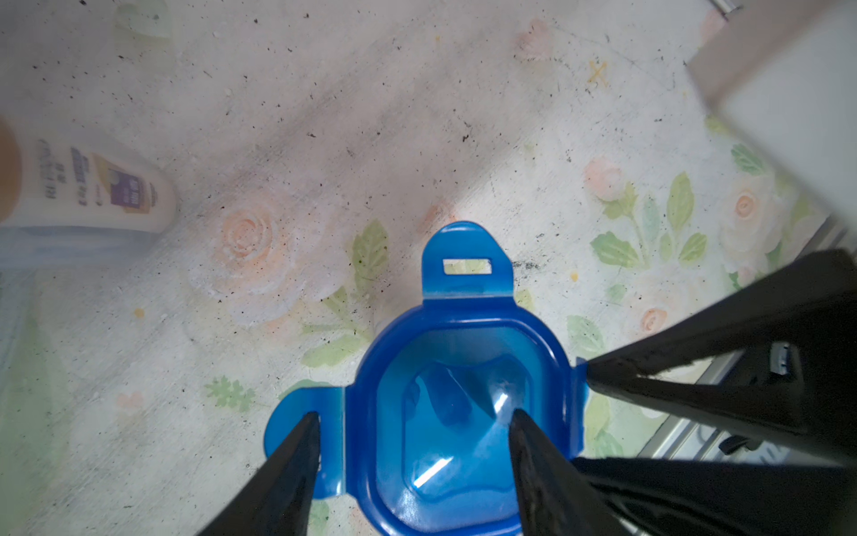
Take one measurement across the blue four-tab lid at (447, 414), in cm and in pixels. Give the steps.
Physical size ≈ 8.1 cm
Endpoints: (361, 508), (536, 318)
Size in pixels = √((536 − 361)² + (508 − 318)²) = 258 px
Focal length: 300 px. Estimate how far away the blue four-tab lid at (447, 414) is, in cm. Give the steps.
Depth = focal length × physical size ÷ size in pixels = 300 × 8.1 ÷ 258 = 9.4 cm
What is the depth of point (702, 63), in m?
0.293
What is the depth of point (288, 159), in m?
0.230
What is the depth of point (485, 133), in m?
0.256
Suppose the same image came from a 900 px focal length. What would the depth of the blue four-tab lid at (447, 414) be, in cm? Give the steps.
Depth = focal length × physical size ÷ size in pixels = 900 × 8.1 ÷ 258 = 28.3 cm
